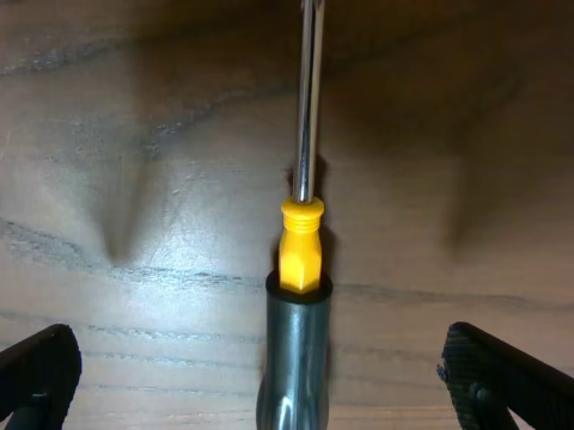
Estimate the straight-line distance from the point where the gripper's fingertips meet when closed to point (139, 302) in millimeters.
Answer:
44

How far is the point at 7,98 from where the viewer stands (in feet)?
0.28

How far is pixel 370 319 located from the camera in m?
0.13

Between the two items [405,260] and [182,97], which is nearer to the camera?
[182,97]

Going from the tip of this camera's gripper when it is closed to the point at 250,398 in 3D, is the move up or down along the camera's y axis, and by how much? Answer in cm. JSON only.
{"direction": "down", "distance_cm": 3.2}

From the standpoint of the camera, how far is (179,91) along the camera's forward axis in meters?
0.09

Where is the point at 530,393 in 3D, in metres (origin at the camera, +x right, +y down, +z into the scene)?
(0.042, 0.031, 0.070)

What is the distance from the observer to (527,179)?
0.353 feet

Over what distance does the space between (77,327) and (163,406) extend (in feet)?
0.15

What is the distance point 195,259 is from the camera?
0.363ft

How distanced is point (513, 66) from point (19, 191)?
12.6cm

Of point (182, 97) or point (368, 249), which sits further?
point (368, 249)

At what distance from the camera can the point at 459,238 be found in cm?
11.4

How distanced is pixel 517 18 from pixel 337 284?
7.9 cm

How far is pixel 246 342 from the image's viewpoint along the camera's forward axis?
0.416 feet

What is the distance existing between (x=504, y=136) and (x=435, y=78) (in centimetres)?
2.5

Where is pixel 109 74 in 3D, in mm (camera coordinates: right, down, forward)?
(-41, -32, 86)

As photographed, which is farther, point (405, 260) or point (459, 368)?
point (405, 260)

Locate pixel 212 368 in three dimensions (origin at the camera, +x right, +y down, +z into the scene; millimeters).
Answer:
(-26, 53, 131)

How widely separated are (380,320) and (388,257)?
0.02 metres

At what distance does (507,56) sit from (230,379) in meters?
0.12

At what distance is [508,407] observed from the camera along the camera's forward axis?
77mm

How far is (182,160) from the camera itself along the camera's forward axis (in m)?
0.10

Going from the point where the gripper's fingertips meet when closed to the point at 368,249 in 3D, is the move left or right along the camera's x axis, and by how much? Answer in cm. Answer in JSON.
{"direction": "right", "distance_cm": 3.2}

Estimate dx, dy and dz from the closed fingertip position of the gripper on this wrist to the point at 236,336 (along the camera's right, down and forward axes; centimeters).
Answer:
(-0.8, 0.5, 3.1)
